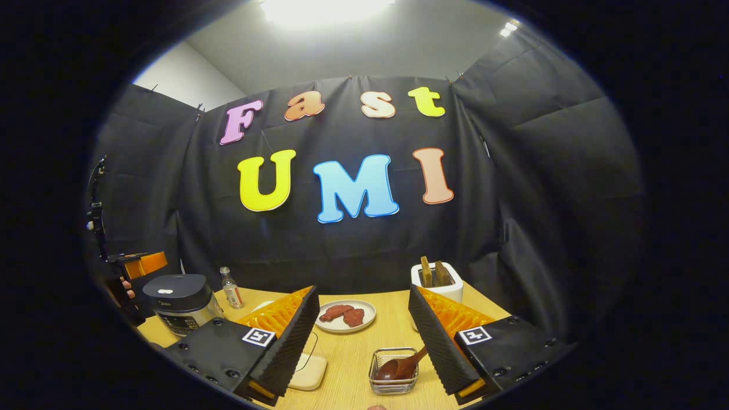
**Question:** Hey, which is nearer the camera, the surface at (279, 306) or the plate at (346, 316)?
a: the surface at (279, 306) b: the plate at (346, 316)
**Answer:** a

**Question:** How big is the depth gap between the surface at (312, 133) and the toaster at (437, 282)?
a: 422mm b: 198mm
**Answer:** a

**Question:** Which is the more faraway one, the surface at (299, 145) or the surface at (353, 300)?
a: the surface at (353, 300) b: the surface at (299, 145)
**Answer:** b

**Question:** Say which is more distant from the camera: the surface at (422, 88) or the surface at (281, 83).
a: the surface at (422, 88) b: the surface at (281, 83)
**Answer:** b

